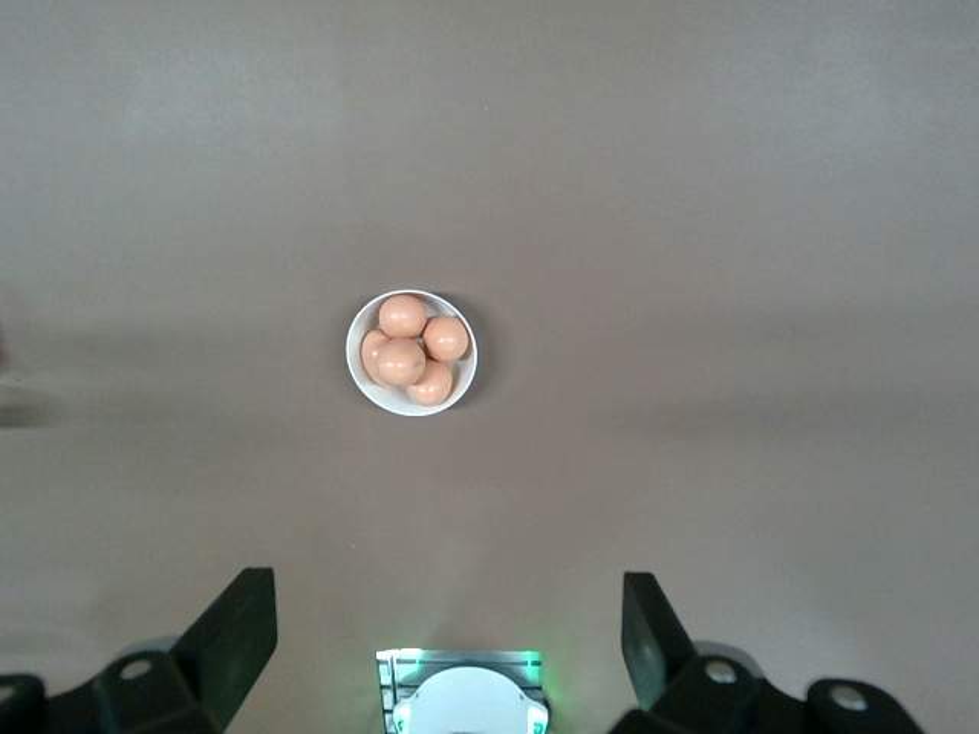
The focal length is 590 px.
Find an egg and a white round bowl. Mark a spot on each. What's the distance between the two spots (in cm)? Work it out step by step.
Egg: at (433, 386), depth: about 53.9 cm
White round bowl: at (392, 398), depth: about 56.1 cm
Difference in the image plane: about 4.3 cm
Depth difference = 56.1 - 53.9 = 2.2 cm
Total distance = sqrt(difference in the image plane^2 + depth difference^2) = sqrt(4.3^2 + 2.2^2) = 4.8 cm
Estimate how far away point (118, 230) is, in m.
0.56
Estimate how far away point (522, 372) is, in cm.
58.5
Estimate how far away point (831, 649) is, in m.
0.67
